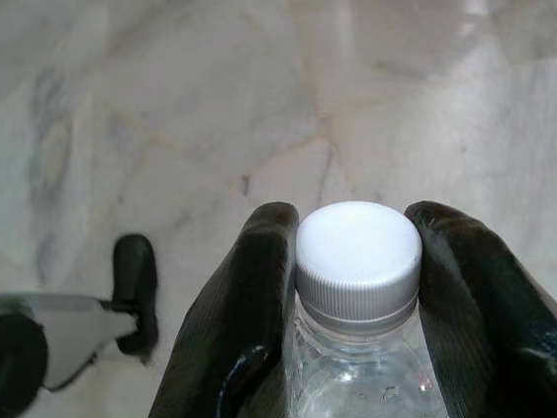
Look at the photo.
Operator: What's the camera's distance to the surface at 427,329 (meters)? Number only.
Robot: 0.083
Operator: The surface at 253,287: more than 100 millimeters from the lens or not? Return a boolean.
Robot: False
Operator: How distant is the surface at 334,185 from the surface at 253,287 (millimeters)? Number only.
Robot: 631
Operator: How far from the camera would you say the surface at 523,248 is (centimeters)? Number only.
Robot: 65.0
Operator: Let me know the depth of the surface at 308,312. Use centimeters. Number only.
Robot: 8.5
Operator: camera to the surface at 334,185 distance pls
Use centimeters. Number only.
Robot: 68.4
